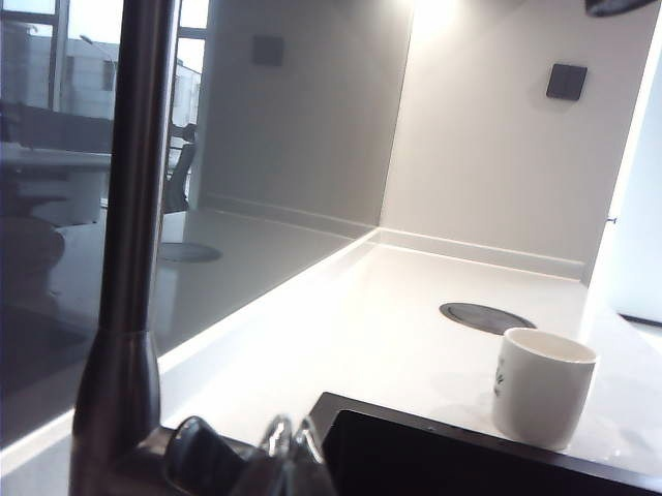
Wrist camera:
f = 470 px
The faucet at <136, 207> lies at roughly 0.212 metres from the camera.
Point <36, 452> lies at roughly 0.275 metres from the camera.
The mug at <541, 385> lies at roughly 0.437 metres from the camera.
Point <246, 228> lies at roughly 0.558 metres from the camera.
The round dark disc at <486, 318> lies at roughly 0.838 metres from the camera.
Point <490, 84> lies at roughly 1.251 metres from the camera.
